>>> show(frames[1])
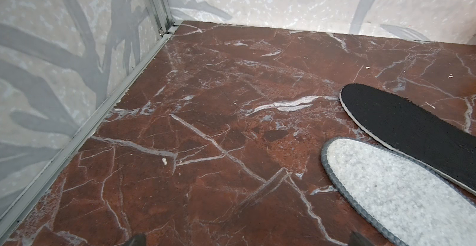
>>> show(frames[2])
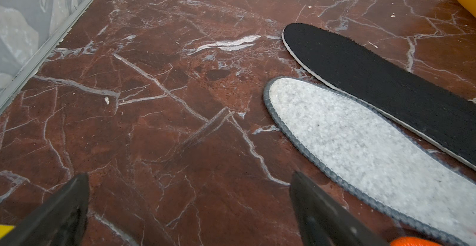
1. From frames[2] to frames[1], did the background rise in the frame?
no
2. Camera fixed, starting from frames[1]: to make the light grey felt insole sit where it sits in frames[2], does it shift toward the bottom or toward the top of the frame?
toward the top
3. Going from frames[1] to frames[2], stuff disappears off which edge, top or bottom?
top
